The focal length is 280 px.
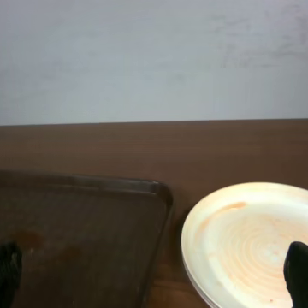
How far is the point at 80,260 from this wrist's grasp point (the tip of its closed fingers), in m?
0.241

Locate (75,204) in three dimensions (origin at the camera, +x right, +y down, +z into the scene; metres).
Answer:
(-0.111, 0.071, 0.394)

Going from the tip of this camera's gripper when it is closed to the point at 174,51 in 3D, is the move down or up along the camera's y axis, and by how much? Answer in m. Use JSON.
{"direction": "up", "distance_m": 0.237}

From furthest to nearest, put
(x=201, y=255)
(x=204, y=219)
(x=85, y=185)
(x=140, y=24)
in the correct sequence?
(x=140, y=24), (x=85, y=185), (x=204, y=219), (x=201, y=255)

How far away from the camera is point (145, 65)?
57.3 centimetres

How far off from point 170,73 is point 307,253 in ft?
1.731

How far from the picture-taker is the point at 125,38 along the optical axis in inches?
21.79

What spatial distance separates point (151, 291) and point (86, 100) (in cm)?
47.8

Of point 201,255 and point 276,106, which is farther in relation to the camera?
point 276,106

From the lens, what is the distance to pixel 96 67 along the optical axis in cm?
59.6

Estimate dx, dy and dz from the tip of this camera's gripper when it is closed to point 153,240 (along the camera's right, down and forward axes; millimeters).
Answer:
(0, 65, 228)

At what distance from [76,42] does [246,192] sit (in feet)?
1.497

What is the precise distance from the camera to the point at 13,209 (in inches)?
15.66

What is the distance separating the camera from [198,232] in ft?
1.015

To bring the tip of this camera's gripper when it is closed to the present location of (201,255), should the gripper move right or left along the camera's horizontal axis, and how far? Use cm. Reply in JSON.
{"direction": "right", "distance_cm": 5.0}

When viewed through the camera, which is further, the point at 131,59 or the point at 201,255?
the point at 131,59

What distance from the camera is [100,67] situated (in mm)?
595

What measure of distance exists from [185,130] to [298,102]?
0.759ft

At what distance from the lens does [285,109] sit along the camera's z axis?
567 mm

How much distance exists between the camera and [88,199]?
1.310 feet

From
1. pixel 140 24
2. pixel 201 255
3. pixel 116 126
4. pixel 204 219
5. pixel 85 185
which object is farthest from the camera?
pixel 116 126

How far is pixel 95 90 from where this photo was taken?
62.3cm

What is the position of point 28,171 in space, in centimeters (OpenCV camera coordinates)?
(-21.6, 3.0, 47.6)

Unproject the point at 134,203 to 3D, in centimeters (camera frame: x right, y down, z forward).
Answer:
(-2.8, 6.8, 38.4)

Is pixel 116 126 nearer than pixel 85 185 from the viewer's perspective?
No

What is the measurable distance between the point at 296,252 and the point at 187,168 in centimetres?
35.9

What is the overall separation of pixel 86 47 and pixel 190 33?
0.218 m
